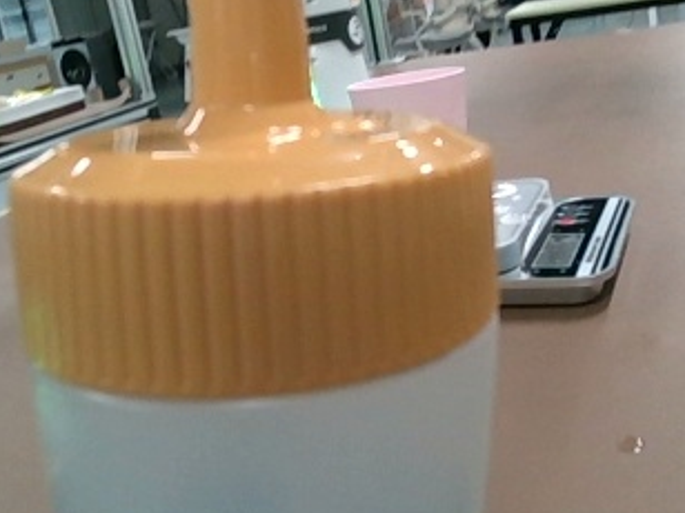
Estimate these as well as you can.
The distance separating the surface at (x=288, y=365) and the surface at (x=343, y=154) is roughly 0.021 meters.
Checking the surface at (x=288, y=365) against the surface at (x=610, y=147), the farther from the camera turns out to be the surface at (x=610, y=147).
Measured from the camera, the surface at (x=343, y=154) is 0.083 meters away.
Along the camera's viewing axis, the surface at (x=457, y=427) is 0.089 meters out.
The surface at (x=150, y=225) lies at roughly 0.076 meters from the camera.
The range from the camera to the surface at (x=176, y=349) is 0.077 meters.
